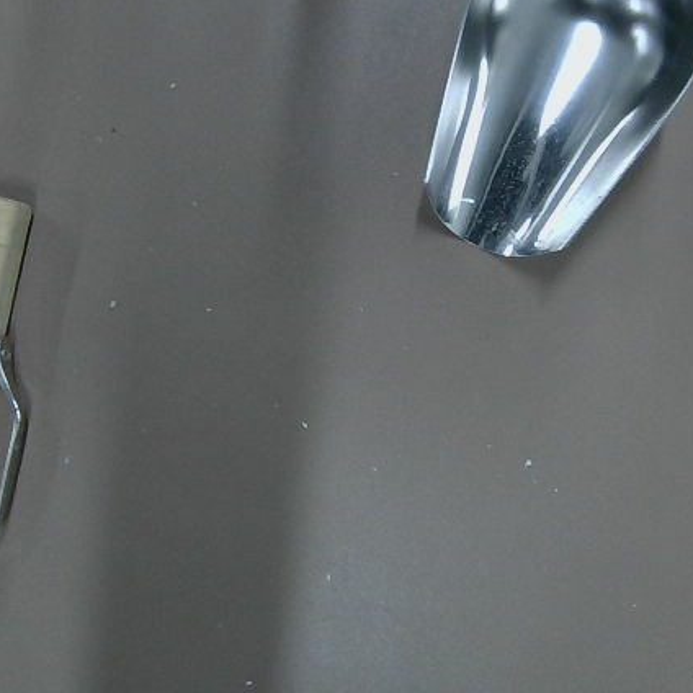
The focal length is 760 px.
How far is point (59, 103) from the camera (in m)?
0.346
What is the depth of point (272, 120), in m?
0.346
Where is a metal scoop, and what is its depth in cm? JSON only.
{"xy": [581, 43], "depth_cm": 32.1}
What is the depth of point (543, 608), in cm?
34.1
